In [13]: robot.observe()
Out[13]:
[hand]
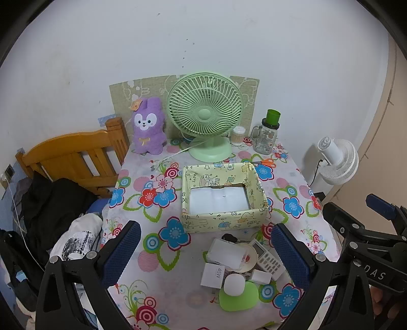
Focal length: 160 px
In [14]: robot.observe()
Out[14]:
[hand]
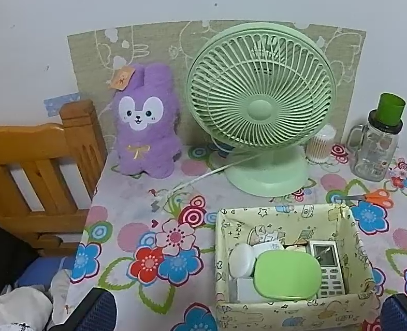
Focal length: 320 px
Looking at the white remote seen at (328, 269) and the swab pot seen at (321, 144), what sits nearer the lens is the white remote.
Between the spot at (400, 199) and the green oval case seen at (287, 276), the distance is 14 inches.
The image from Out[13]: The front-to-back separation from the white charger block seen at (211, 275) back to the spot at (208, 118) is 4 inches.
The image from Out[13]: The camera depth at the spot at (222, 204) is 17 inches.
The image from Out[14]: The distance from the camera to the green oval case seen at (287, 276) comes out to 15 inches.
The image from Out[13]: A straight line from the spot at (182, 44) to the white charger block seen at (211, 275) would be 27 inches long.
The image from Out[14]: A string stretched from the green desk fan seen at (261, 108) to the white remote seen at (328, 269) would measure 10 inches.
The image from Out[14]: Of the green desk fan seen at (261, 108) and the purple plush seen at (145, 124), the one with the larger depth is the purple plush.
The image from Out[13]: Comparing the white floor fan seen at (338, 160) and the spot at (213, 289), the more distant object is the white floor fan seen at (338, 160).
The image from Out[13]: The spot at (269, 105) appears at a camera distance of 24 inches.
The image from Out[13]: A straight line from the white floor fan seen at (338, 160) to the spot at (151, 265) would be 38 inches long.
